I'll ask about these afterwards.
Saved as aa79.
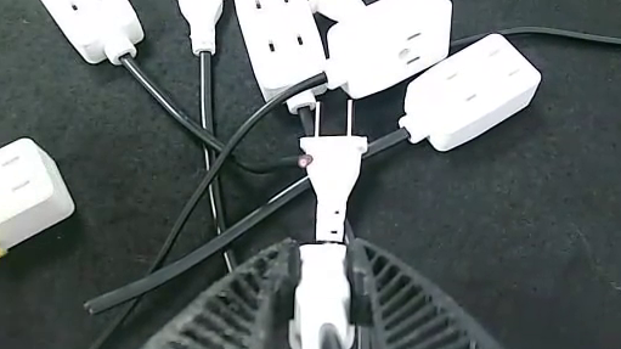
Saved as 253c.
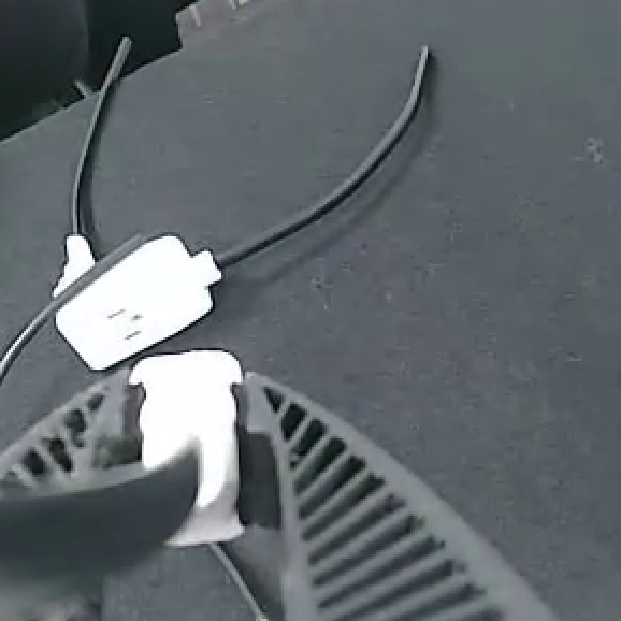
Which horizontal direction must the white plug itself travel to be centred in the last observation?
right
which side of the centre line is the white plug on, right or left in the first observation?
right
